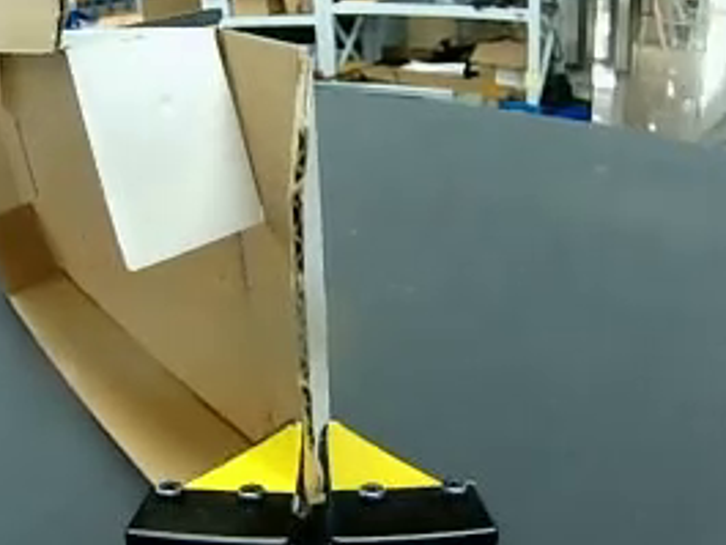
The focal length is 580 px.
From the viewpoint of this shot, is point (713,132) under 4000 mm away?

yes

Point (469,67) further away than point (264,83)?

yes

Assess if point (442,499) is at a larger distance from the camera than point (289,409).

no

